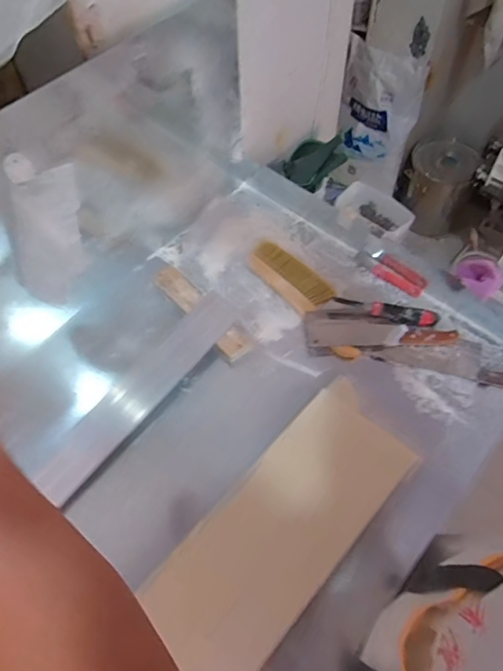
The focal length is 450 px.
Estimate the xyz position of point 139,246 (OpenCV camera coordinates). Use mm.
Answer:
(-268, -214, 1083)

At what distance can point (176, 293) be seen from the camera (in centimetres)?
98.6

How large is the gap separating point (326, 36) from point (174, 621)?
1362 millimetres

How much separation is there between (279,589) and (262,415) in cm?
30.7

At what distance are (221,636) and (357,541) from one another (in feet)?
0.930

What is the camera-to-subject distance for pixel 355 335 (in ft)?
3.061

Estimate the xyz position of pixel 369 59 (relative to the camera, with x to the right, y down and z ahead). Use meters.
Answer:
(0.503, -1.175, 1.923)

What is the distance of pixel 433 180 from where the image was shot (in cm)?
218.3

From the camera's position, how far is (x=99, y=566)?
285 mm

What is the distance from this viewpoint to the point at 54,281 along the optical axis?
2.628 feet

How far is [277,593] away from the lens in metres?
0.764

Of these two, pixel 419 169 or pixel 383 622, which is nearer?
pixel 383 622

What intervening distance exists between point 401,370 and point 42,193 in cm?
71.9

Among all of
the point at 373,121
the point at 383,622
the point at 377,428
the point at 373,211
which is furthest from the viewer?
the point at 373,121

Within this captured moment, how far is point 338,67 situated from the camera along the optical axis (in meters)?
1.286

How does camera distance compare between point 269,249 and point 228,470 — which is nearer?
point 228,470

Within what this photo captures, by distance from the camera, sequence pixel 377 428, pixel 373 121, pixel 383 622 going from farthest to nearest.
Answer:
pixel 373 121
pixel 377 428
pixel 383 622

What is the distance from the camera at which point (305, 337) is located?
0.942 m

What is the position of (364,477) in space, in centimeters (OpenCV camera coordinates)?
(21.1, 26.5, 84.2)

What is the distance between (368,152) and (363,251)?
1.349m

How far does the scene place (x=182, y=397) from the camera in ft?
2.905

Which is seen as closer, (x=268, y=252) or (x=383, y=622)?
(x=383, y=622)

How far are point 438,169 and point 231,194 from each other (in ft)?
4.488
